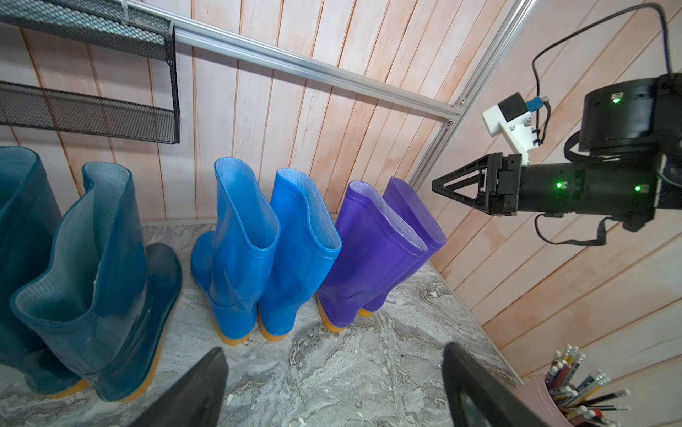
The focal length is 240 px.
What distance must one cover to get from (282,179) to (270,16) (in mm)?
298

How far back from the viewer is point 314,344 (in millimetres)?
466

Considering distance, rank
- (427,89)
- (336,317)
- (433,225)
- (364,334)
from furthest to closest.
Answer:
(427,89), (364,334), (336,317), (433,225)

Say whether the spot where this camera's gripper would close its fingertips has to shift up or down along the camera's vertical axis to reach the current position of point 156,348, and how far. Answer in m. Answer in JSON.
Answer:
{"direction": "down", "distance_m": 0.130}

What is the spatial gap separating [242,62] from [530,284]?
83.0 cm

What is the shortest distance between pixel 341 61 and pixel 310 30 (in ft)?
0.285

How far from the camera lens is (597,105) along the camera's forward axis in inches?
9.90

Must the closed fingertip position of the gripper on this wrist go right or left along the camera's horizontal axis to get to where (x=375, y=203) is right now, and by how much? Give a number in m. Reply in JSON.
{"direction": "right", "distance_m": 0.066}

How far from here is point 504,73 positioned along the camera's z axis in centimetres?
64.1

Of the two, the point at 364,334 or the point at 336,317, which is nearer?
the point at 336,317

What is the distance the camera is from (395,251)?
358mm

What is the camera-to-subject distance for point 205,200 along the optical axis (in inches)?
23.19

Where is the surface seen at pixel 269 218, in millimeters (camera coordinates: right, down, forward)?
(-82, 0, 299)

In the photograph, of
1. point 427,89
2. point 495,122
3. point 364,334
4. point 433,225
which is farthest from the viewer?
point 427,89

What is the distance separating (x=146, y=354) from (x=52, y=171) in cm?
36.6

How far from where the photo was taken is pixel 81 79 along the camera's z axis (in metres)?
0.382

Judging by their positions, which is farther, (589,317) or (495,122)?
(589,317)

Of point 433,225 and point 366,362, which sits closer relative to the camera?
point 433,225

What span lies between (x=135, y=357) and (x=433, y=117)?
84.4cm

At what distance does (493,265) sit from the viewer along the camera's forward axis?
691 mm

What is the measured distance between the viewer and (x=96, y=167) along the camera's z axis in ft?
0.787

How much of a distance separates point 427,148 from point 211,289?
744 millimetres

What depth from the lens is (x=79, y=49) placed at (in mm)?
360

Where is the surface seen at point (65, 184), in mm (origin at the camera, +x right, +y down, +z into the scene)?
(-502, -61, 444)

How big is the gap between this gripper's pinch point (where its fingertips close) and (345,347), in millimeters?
433

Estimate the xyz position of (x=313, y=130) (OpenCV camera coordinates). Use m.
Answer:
(-0.053, -0.207, 0.603)

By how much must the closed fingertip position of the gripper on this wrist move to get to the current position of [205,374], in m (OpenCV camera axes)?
(-0.043, -0.002, -0.016)
